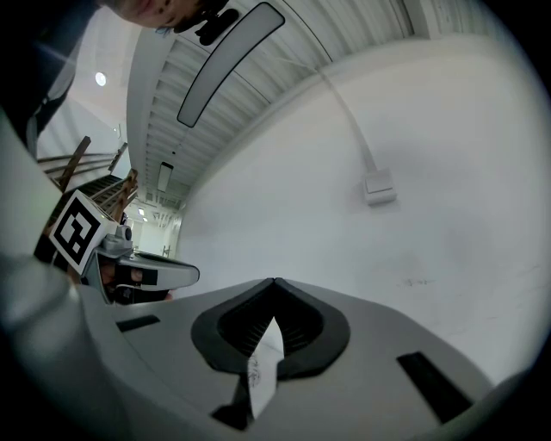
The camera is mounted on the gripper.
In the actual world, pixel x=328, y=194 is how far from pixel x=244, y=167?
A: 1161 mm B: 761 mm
B
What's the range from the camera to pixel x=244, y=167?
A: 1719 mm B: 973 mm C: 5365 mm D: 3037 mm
B
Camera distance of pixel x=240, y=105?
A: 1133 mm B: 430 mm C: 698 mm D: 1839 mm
A
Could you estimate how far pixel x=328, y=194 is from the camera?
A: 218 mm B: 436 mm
B
